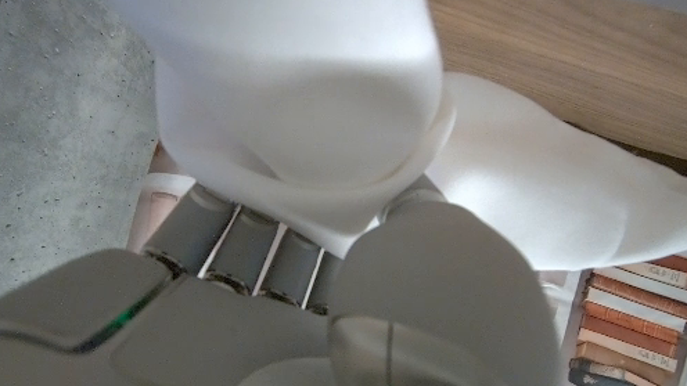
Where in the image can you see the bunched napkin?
(448, 145)

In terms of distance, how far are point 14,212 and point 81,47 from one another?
23.0 cm

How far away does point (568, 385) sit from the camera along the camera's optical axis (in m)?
0.417

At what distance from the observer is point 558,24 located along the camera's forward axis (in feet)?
1.020

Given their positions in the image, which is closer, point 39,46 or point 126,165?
point 39,46

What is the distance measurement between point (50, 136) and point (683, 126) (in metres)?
0.820

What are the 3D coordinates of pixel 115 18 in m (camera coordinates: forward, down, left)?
(0.489, -0.250, 0.357)

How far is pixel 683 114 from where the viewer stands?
37.4cm

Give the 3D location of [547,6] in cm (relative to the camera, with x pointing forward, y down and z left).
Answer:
(29.6, -15.2, -18.1)

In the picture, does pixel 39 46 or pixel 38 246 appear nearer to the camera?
pixel 39 46

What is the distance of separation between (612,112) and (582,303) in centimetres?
23.6

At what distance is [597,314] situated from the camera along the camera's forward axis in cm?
42.9

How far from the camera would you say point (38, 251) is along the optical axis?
1.436 ft

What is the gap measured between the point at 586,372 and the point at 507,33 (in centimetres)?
42.4

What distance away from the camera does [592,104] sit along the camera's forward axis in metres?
0.404

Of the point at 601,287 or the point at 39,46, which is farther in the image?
the point at 601,287

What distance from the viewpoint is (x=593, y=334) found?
426mm

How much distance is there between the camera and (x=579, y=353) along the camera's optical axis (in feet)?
1.388
